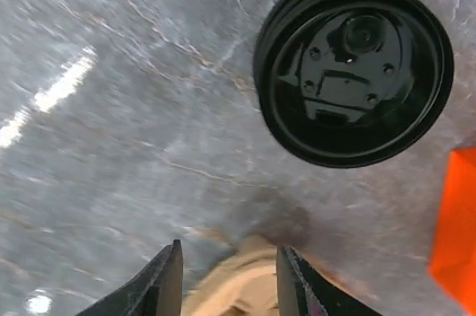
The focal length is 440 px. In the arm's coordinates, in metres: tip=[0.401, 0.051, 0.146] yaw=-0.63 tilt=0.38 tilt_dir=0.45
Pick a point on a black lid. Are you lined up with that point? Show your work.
Black lid: at (352, 69)
Going straight down, the gripper lands at: (188, 117)
Gap right in the image ≈ 0.078 m
Gap up in the image ≈ 0.036 m
Image right, in the arm's axes = (cos(yaw), sin(yaw)) = (cos(-0.63), sin(-0.63)) = (0.808, -0.589)
Image up, in the arm's axes = (-sin(yaw), cos(yaw)) = (0.589, 0.808)
Move = gap right × image right + gap up × image up = 0.078 × (0.808, -0.589) + 0.036 × (0.589, 0.808) = (0.084, -0.017) m
Target = tip + move = (0.401, 0.051) + (0.084, -0.017) = (0.485, 0.034) m
Distance to move = √(0.084² + (-0.017)²) = 0.086 m
Lined up (within 0.02 m)? 0.086 ≥ 0.02, so no
